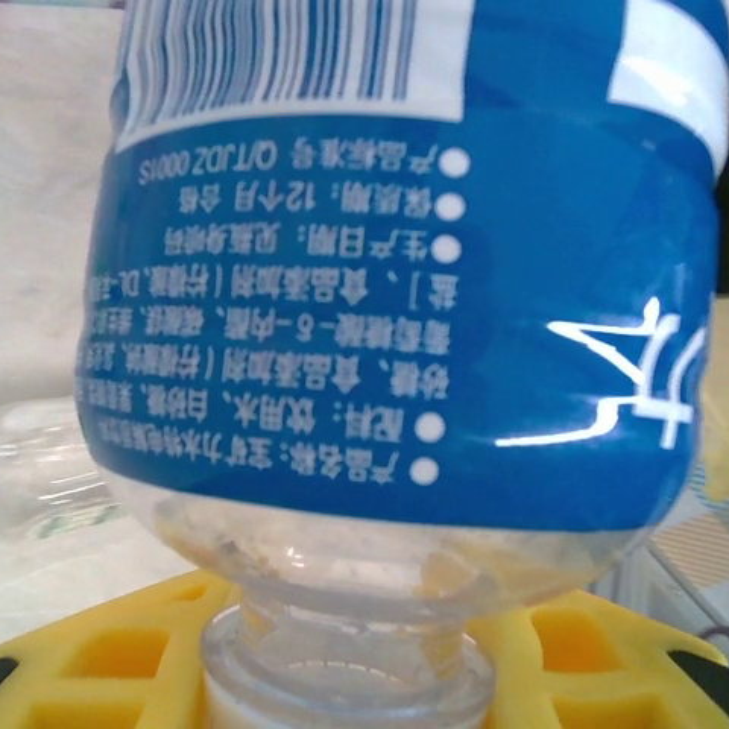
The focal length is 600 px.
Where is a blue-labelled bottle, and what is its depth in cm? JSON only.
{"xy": [406, 243], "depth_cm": 5.4}
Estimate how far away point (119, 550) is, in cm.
31.7
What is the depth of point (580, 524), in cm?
5.8
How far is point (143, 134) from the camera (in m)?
0.066
